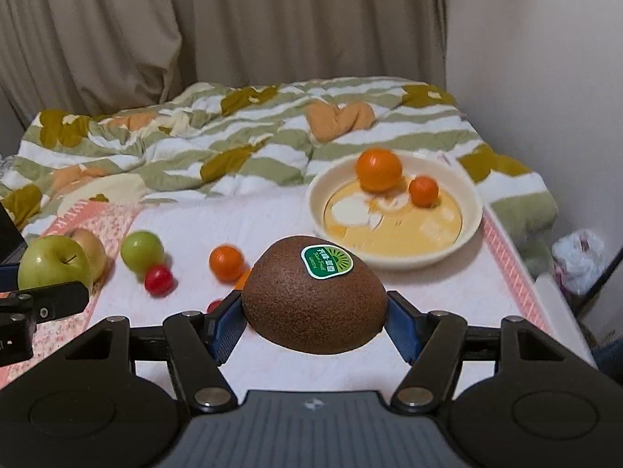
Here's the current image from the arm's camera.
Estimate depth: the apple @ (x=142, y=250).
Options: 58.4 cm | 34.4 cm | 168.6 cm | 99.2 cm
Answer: 34.4 cm
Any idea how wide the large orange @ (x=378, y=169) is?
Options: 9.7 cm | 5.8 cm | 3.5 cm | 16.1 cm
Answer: 5.8 cm
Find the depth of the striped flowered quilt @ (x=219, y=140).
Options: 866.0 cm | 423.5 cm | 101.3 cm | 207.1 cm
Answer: 101.3 cm
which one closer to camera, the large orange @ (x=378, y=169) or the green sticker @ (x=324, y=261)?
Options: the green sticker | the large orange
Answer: the green sticker
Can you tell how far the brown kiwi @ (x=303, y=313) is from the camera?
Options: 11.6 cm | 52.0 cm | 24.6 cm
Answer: 11.6 cm
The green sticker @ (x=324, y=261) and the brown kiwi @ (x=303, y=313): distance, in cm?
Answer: 2.1 cm
